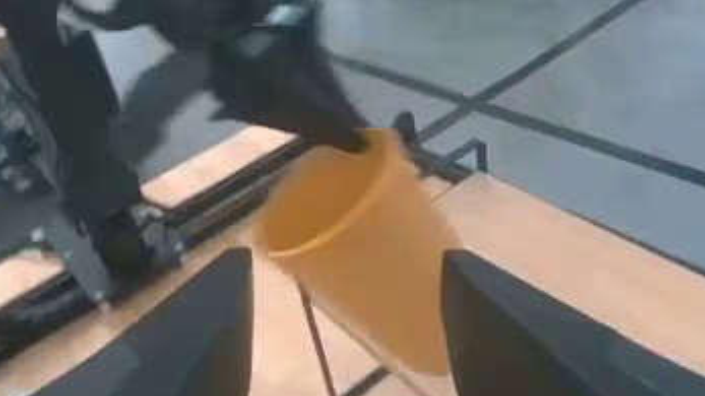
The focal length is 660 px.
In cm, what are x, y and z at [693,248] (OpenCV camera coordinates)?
(92.1, 13.5, 187.0)

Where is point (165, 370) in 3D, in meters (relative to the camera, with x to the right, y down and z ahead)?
(-0.019, 0.017, 0.065)

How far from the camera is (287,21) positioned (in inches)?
12.86

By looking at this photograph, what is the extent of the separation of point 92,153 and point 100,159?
0.039ft

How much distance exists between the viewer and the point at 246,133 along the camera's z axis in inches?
39.87

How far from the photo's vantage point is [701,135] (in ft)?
7.434

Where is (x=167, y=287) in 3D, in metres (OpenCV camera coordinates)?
(-0.215, 0.103, 0.756)

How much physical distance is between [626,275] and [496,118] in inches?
84.40

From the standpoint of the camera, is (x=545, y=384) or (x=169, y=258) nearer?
(x=545, y=384)

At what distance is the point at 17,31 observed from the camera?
0.545m

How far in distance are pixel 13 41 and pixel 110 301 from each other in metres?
0.320

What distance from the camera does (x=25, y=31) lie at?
550 mm

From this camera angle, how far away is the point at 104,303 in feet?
2.423

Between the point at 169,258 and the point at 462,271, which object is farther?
the point at 169,258

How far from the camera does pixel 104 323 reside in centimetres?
72.3

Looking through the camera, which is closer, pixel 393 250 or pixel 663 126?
pixel 393 250

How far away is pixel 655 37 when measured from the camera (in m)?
2.848

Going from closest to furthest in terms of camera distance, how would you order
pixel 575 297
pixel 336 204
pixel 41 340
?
pixel 336 204
pixel 575 297
pixel 41 340

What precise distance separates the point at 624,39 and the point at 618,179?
1.011 meters

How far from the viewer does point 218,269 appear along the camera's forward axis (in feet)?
0.313

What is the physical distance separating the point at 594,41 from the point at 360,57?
104.7 cm

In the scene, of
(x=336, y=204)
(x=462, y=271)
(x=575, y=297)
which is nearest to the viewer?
(x=462, y=271)

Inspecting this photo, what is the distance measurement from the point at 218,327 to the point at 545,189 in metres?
2.193
